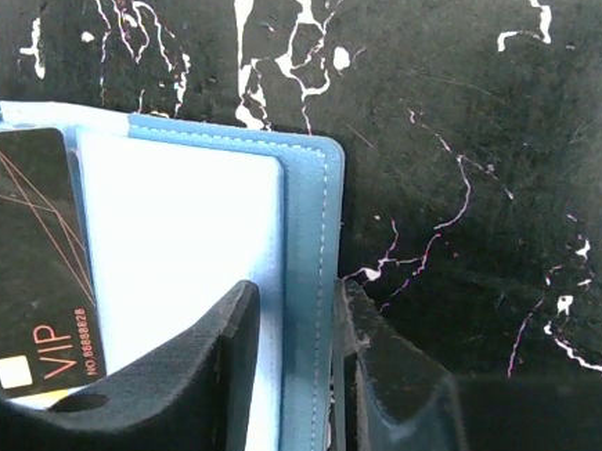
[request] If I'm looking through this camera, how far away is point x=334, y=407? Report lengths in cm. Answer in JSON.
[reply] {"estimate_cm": 16.0}
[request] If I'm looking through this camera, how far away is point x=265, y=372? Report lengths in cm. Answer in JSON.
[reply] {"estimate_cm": 16.1}
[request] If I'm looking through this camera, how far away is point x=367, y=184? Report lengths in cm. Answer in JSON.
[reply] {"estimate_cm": 14.0}
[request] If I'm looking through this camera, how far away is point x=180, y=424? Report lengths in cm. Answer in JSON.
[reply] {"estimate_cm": 7.3}
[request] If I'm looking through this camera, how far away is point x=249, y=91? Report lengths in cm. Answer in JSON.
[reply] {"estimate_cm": 14.5}
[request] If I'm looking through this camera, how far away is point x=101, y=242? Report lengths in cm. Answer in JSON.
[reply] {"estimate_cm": 17.1}
